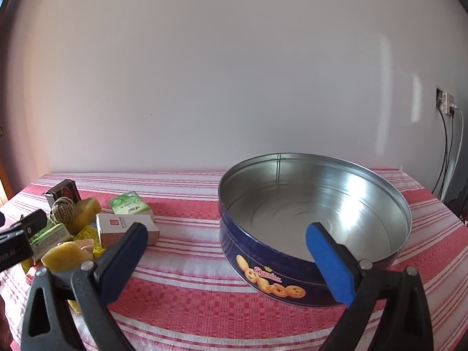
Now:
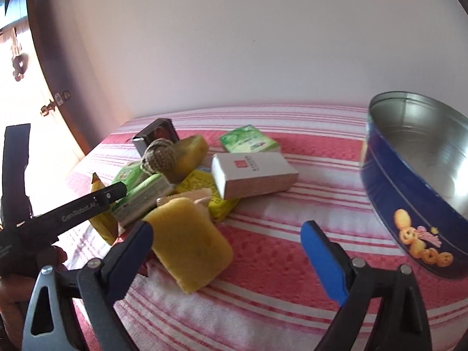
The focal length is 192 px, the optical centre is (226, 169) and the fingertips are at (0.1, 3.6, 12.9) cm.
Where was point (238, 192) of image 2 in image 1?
[111, 243]
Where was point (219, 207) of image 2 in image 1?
[100, 254]
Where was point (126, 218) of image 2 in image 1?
[37, 255]
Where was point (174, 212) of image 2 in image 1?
[63, 253]
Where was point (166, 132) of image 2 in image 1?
[70, 192]
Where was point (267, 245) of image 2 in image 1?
[133, 283]
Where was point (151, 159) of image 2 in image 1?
[56, 211]
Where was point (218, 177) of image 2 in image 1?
[98, 231]
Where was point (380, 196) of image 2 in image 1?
[230, 247]
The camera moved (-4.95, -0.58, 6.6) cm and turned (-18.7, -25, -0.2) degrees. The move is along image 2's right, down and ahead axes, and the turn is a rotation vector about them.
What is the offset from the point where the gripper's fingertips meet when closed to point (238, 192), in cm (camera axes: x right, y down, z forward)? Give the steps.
Match in image 1: (111, 243)
Lens distortion: too large to triangulate
Estimated depth: about 17.0 cm
Right of the camera = (x - centre x) * depth / focal length = (238 - 226) * 17.0 / 192 = 1.1 cm
Down from the camera = (y - centre y) * depth / focal length = (192 - 169) * 17.0 / 192 = 2.0 cm
Offset = (right, down, depth) - fingertips = (1.1, 2.0, 17.0) - (0.1, 3.6, 12.9) = (1.0, -1.6, 4.1) cm
Would the fingertips close on that exact spot? no
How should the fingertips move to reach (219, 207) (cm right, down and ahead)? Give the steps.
Match in image 1: (100, 254)
Lens distortion: too large to triangulate
Estimated depth: about 17.5 cm
Right of the camera = (x - centre x) * depth / focal length = (219 - 226) * 17.5 / 192 = -0.6 cm
Down from the camera = (y - centre y) * depth / focal length = (207 - 169) * 17.5 / 192 = 3.5 cm
Offset = (right, down, depth) - fingertips = (-0.6, 3.5, 17.5) - (0.1, 3.6, 12.9) = (-0.7, -0.1, 4.6) cm
Would the fingertips close on that exact spot? no
